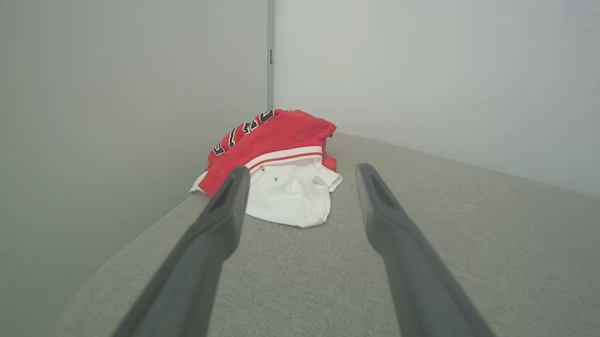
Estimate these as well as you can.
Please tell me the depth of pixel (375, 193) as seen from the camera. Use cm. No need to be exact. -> 9
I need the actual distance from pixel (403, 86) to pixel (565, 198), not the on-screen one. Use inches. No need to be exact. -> 15
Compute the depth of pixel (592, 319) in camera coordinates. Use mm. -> 212
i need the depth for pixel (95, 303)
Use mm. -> 256
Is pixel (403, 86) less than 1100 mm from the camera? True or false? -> True.
